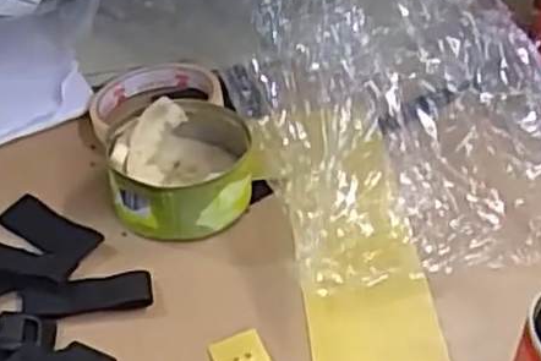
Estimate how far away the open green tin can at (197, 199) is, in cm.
50.5
